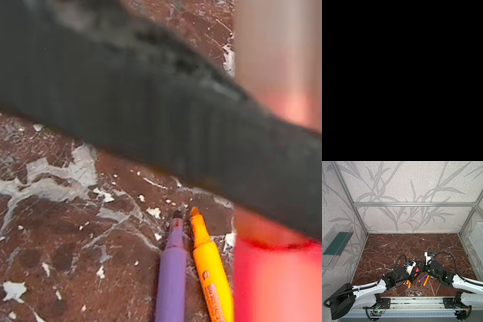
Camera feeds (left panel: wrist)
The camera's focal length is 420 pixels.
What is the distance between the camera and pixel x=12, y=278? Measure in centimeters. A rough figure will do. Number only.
25

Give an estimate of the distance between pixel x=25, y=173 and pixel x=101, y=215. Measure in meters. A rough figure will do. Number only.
0.05

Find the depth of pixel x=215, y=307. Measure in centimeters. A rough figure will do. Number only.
25

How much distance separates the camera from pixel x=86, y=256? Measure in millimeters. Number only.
264

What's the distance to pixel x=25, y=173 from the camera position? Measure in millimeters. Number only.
280

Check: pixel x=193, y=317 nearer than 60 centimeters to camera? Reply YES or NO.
YES.

